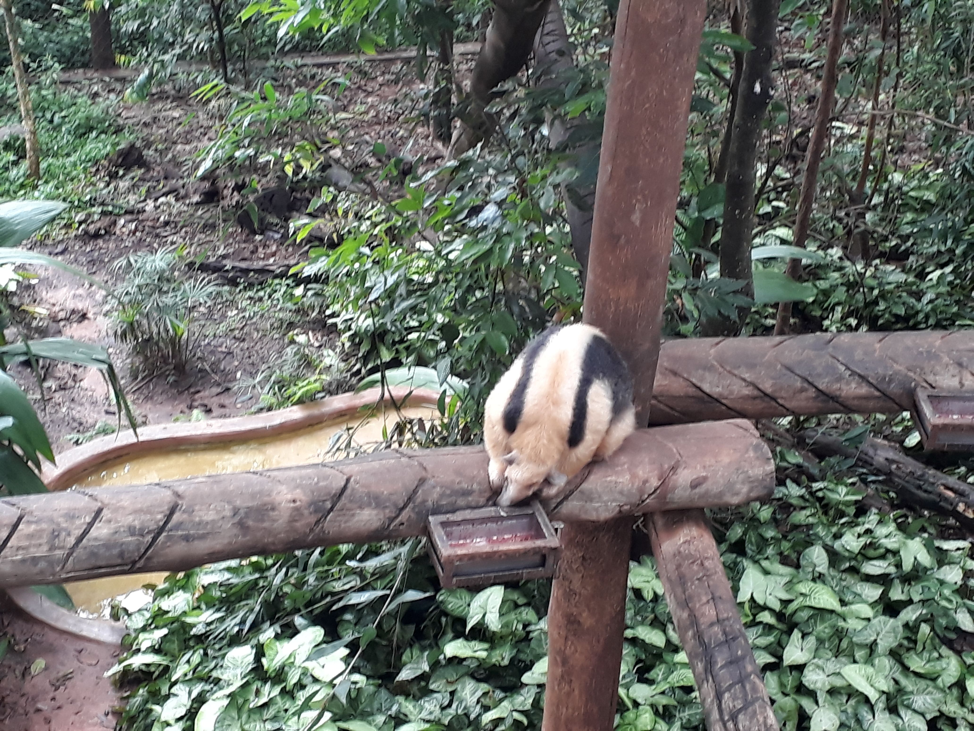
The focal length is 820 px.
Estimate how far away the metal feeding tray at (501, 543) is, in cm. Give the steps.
Edge pixels: (429, 554), (558, 537)
Actual size ≈ 30.4 cm
Size in the image = sqrt((558 - 429)^2 + (554 - 537)^2) = 130 px
Distance = focal length * actual size / size in the image = 820 * 30.4 / 130 = 191.8 cm
